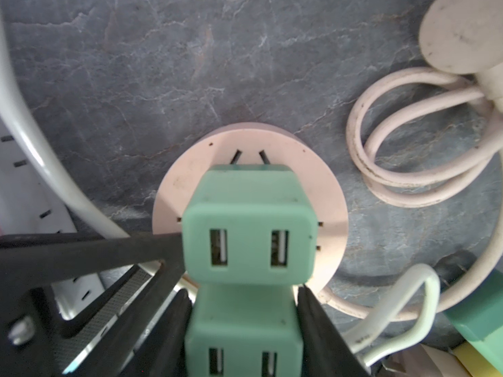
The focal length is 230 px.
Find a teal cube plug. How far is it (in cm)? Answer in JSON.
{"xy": [244, 337], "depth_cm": 6.9}
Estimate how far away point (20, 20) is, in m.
0.121
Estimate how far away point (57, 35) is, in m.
0.123
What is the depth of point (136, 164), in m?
0.141
